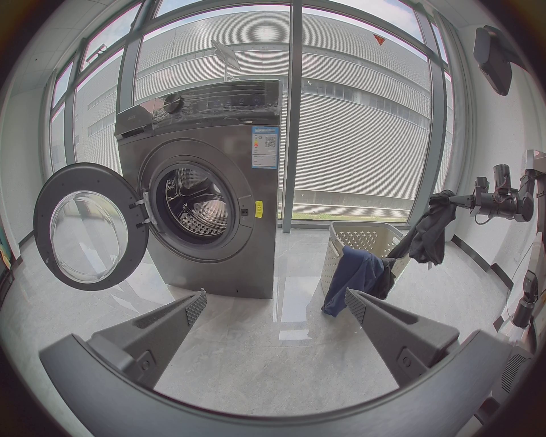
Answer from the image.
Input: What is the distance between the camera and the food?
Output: not found
